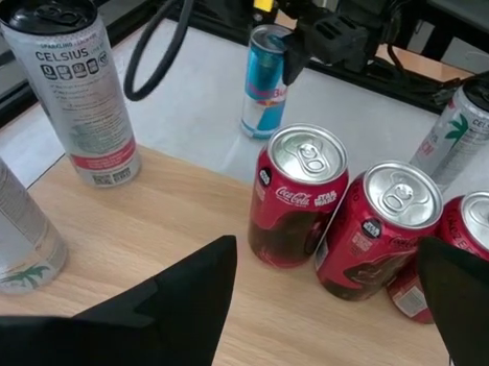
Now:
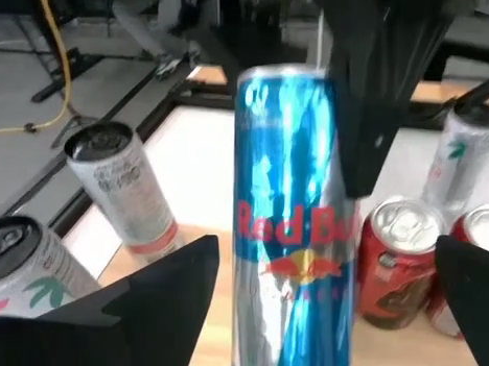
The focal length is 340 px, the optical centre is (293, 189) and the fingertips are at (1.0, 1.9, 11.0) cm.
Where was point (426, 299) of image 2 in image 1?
[394, 277]
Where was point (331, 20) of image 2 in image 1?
out of view
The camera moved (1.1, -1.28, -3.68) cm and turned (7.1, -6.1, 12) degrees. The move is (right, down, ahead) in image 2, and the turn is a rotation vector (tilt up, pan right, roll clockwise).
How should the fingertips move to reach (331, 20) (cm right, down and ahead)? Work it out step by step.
Match in image 1: out of view, so can't triangulate
Depth: about 10.9 cm
Right of the camera = (x - centre x) * depth / focal length = (331 - 293) * 10.9 / 340 = 1.2 cm
Down from the camera = (y - centre y) * depth / focal length = (20 - 189) * 10.9 / 340 = -5.4 cm
From the fingertips = (right, down, depth) - fingertips = (1.2, -5.4, 10.9) - (1.0, 1.9, 11.0) = (0.2, -7.3, -0.1) cm
Would closing now pinch that exact spot? no
